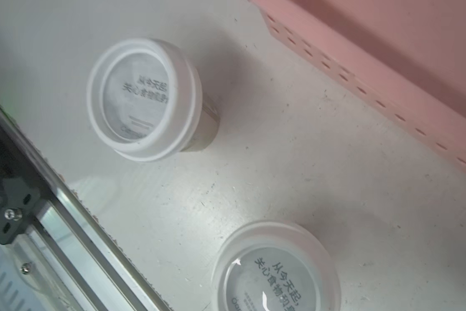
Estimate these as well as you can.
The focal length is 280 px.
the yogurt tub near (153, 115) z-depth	162 mm
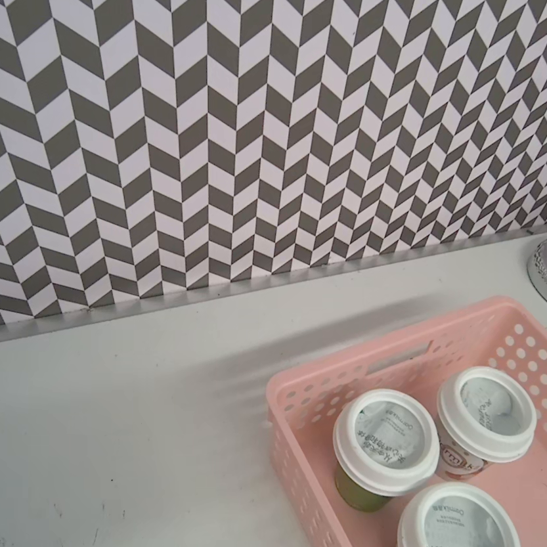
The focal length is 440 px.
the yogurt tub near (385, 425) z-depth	316 mm
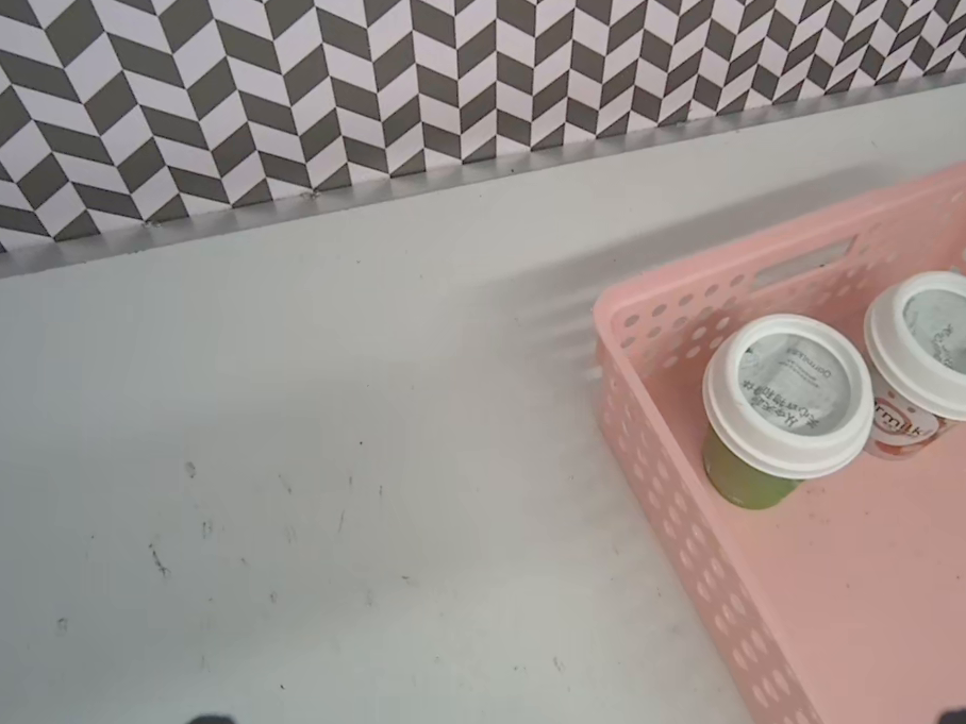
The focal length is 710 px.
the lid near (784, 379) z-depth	321 mm
